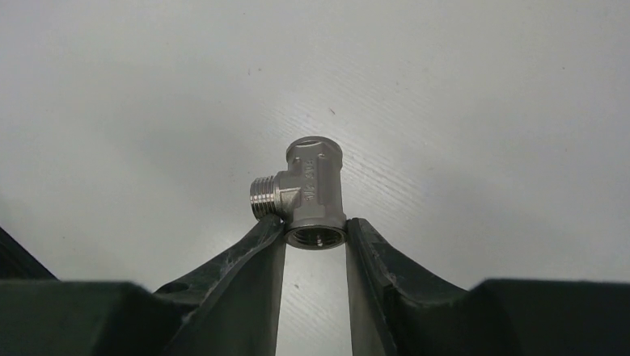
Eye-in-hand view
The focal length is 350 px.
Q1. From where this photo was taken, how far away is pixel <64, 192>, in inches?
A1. 14.8 in from the camera.

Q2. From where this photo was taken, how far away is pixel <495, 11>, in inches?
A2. 12.7 in from the camera.

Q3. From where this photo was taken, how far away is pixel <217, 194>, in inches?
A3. 13.5 in from the camera.

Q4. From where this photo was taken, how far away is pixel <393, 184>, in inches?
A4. 12.4 in from the camera.

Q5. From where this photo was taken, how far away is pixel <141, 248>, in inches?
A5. 13.8 in from the camera.

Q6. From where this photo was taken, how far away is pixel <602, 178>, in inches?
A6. 11.3 in from the camera.

